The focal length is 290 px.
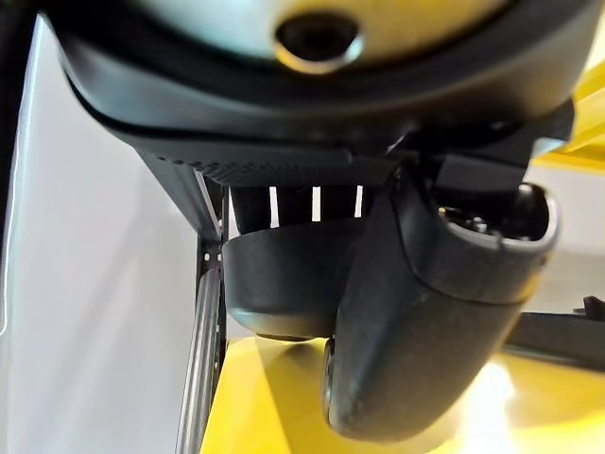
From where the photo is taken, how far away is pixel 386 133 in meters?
0.057

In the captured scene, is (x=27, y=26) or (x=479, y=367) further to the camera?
(x=479, y=367)

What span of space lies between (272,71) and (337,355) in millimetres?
76

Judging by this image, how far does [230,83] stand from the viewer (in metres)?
0.049

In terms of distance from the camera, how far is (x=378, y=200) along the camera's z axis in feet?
0.230

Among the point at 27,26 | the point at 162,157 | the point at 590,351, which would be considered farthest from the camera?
the point at 590,351

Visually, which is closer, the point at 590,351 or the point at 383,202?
the point at 383,202

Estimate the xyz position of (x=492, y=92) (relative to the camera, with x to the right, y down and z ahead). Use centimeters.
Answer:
(3.1, -2.5, 5.0)

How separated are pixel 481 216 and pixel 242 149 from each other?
0.175 ft

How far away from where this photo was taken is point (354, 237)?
0.304 feet

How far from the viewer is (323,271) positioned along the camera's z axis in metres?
0.096

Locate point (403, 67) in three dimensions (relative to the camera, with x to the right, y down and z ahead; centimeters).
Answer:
(1.4, -2.8, 4.8)

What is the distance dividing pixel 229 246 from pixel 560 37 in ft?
0.359

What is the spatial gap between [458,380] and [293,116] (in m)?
0.076

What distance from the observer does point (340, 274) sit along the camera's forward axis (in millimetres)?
94

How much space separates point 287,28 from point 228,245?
0.088m

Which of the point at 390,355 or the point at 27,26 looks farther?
the point at 390,355

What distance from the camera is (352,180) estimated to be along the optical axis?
0.269 feet

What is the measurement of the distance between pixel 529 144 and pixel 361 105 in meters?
0.035

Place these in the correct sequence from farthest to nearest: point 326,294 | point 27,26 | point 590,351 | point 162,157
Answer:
point 590,351 > point 326,294 > point 162,157 > point 27,26

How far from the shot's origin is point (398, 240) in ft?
0.207

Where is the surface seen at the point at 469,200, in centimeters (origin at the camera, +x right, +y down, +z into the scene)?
(3.3, -0.8, 6.2)

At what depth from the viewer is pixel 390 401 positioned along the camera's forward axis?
8.0cm
